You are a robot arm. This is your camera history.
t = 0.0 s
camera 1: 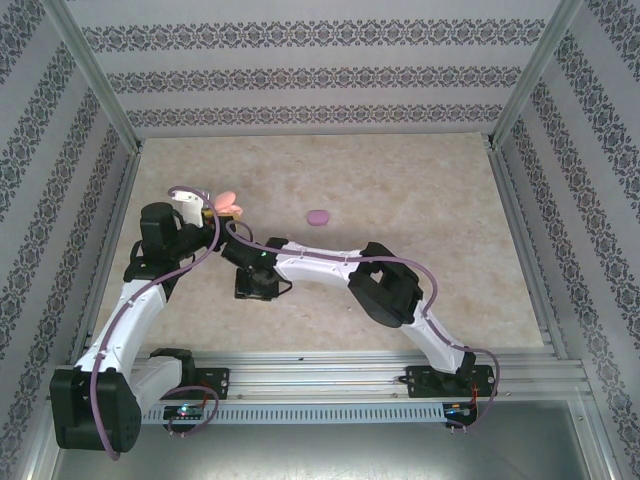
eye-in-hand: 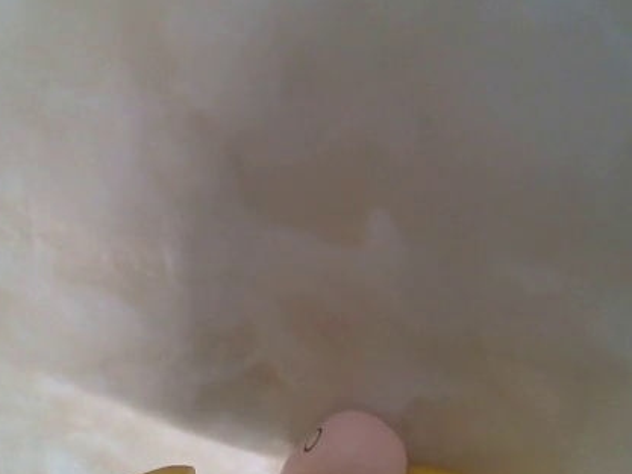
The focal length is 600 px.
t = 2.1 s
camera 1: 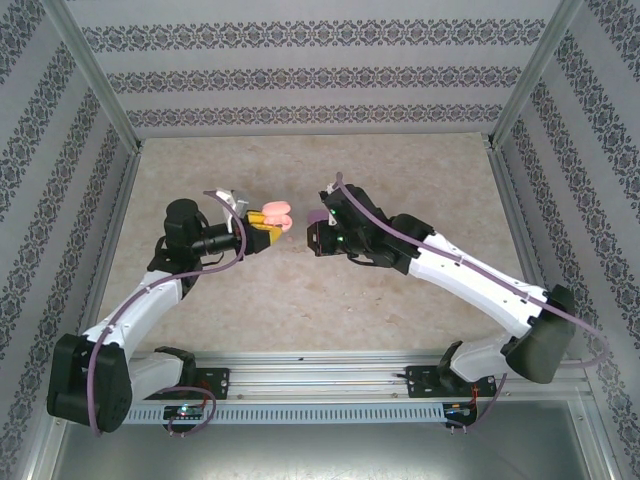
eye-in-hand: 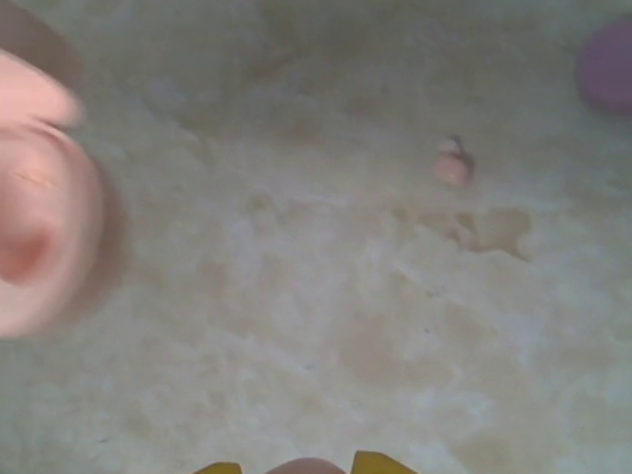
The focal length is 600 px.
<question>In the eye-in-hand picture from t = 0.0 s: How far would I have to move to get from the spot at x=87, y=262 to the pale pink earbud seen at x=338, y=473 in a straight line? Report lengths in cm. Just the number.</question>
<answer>5.3</answer>
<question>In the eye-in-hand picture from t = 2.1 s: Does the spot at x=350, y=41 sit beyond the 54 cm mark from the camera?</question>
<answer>No.</answer>
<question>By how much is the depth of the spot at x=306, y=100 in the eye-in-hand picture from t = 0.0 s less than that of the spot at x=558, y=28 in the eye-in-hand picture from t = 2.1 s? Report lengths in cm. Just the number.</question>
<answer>25.5</answer>
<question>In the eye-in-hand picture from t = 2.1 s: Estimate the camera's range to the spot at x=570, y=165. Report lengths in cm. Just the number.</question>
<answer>31.1</answer>
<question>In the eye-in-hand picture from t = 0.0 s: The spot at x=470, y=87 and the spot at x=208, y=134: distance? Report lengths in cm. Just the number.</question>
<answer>3.5</answer>
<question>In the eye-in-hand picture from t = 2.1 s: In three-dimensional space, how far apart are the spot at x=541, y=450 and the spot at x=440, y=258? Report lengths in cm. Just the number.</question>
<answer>10.9</answer>
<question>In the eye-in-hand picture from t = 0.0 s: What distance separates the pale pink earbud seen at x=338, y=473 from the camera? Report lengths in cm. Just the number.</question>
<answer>8.2</answer>
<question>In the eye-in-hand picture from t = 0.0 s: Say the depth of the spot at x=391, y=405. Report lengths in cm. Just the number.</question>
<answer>8.7</answer>
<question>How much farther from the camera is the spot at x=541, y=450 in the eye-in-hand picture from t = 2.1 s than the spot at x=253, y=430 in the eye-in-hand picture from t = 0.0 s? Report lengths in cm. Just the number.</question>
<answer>18.5</answer>
